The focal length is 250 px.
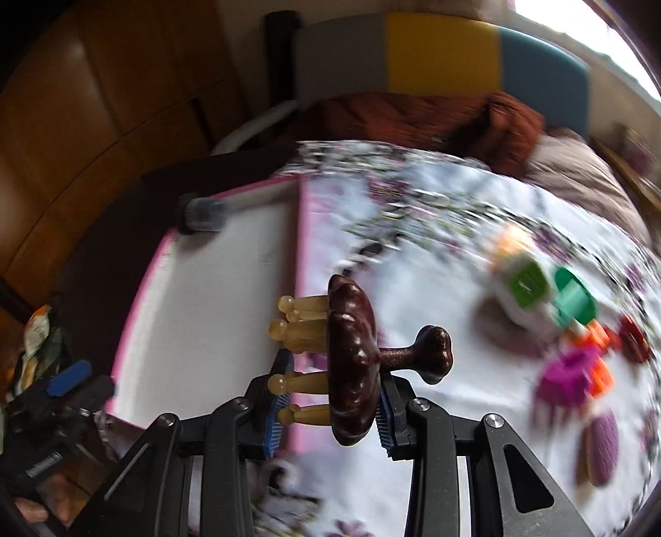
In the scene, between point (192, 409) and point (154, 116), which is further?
point (154, 116)

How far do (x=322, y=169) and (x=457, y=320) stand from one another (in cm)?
28.5

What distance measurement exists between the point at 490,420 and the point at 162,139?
1.239 m

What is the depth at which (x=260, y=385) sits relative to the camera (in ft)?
0.287

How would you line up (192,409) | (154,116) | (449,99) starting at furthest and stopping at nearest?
(154,116), (449,99), (192,409)

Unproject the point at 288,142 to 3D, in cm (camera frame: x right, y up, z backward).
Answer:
(-12.2, 45.0, -67.8)

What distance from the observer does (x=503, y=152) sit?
1.317 ft

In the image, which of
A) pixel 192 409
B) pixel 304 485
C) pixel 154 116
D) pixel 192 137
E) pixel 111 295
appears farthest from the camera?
pixel 192 137

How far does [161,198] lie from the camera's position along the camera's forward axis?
441 millimetres

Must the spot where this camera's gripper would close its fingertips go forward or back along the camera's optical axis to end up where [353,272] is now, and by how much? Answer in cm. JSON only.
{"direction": "forward", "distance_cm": 10.6}

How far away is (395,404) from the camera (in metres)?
0.077

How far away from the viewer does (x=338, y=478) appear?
5.22 inches

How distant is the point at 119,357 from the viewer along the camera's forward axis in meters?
0.179

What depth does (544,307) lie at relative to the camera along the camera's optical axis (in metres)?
0.147

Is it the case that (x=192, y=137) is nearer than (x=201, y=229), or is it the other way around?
(x=201, y=229)

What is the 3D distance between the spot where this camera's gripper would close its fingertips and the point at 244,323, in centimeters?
11.3

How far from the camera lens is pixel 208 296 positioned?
240mm

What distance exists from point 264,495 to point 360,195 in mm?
325

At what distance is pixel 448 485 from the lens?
0.135 ft

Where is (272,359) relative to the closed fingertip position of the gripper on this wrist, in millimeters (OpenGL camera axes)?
(-45, -18, -60)

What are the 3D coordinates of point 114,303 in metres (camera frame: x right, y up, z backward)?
(-0.318, -0.021, -0.276)

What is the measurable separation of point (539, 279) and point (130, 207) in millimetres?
772

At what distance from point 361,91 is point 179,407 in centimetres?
88.3

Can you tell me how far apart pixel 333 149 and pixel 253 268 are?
9.48 inches

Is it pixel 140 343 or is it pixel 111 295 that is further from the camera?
pixel 111 295

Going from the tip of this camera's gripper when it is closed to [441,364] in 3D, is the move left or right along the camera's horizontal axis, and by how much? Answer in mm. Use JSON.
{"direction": "right", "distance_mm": 39}

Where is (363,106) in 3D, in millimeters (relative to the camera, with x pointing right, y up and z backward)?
(97, 512, -572)
